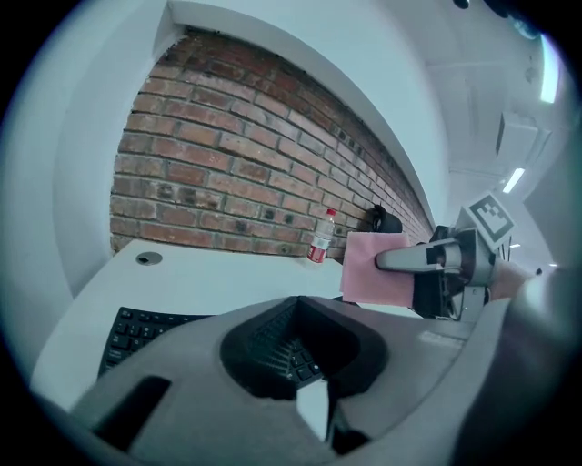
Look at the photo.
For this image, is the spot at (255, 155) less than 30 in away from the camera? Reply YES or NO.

YES

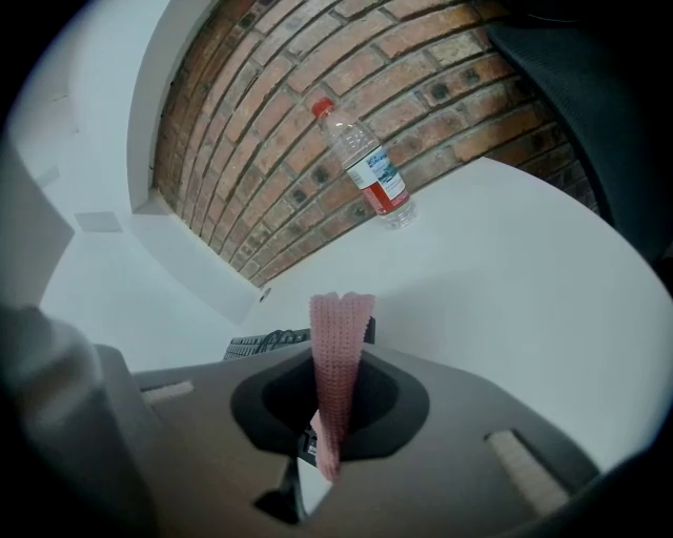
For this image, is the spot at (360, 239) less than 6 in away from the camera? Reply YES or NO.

NO

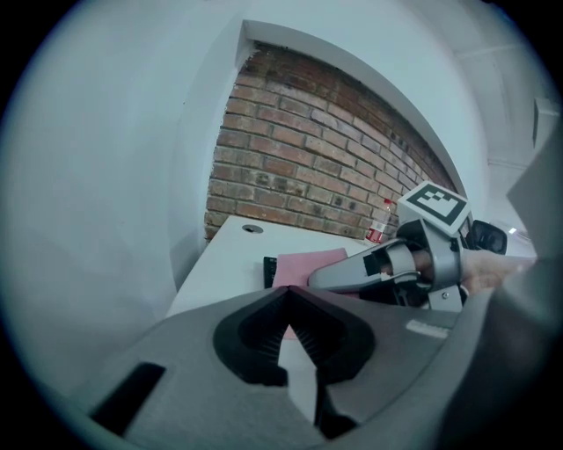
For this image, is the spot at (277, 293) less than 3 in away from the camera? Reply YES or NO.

NO

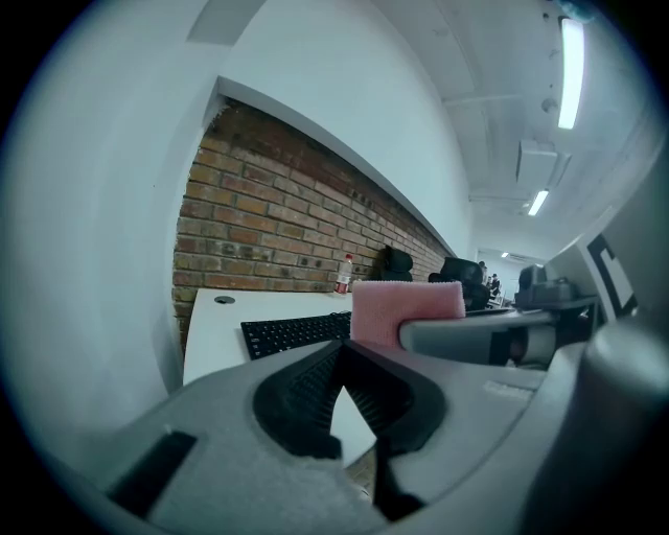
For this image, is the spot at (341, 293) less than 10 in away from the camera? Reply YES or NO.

NO

